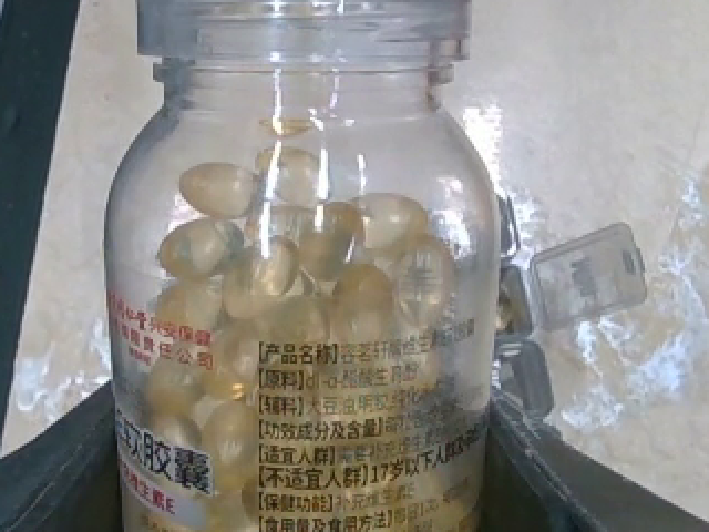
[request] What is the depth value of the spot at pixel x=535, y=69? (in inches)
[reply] Somewhere near 14.2 in.
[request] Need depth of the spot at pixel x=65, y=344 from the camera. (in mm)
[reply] I'd estimate 319 mm.
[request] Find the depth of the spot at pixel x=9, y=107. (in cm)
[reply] Around 35.2 cm.
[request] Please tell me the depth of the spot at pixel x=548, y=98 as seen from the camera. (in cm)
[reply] Depth: 35.6 cm.
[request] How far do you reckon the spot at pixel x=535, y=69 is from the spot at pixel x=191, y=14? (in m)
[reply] The distance is about 0.289 m.
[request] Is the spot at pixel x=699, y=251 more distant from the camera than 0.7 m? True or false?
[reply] false
